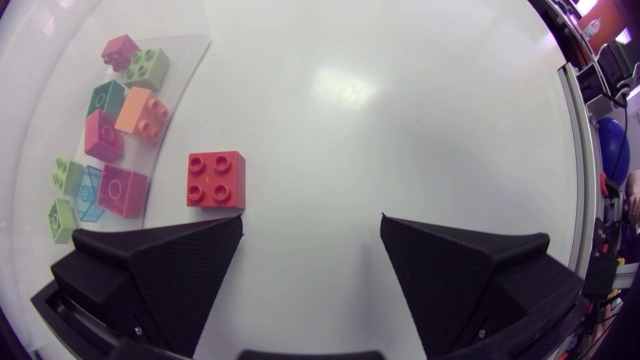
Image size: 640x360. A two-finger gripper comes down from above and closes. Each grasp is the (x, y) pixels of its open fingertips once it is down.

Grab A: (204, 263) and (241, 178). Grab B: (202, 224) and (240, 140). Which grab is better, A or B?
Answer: B

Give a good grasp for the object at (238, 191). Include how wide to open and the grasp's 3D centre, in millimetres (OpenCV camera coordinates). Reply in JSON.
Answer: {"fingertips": [[183, 182], [261, 182]], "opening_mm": 53, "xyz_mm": [-55, 12, 130]}

